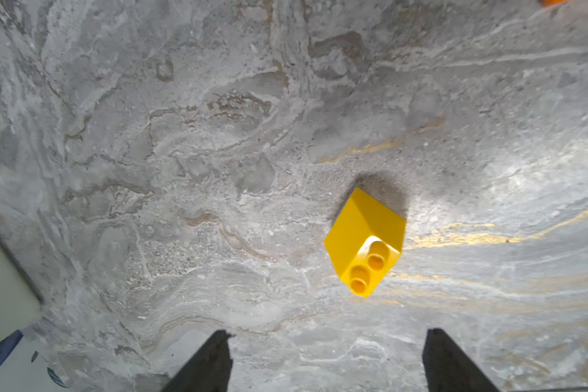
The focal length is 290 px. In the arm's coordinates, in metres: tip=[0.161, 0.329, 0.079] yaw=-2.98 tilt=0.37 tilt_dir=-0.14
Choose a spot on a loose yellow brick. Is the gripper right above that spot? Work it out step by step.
Loose yellow brick: at (365, 242)
Spot straight below the gripper: (363, 271)
Offset right in the picture ≈ 0.000 m
Offset up in the picture ≈ 0.015 m
Picture right, in the arm's axes = (cos(yaw), sin(yaw)) = (cos(-2.98), sin(-2.98)) = (-0.987, -0.161)
Picture up, in the arm's axes = (-sin(yaw), cos(yaw)) = (0.161, -0.987)
Move = offset right * picture right + offset up * picture up = 0.000 * (-0.987, -0.161) + 0.015 * (0.161, -0.987) = (0.002, -0.015) m
Goal = tip + move = (0.161, 0.329) + (0.002, -0.015) = (0.163, 0.314) m
Distance to move = sqrt(0.002^2 + (-0.015)^2) = 0.015 m
Lined up (within 0.02 m)? 0.015 < 0.02, so yes
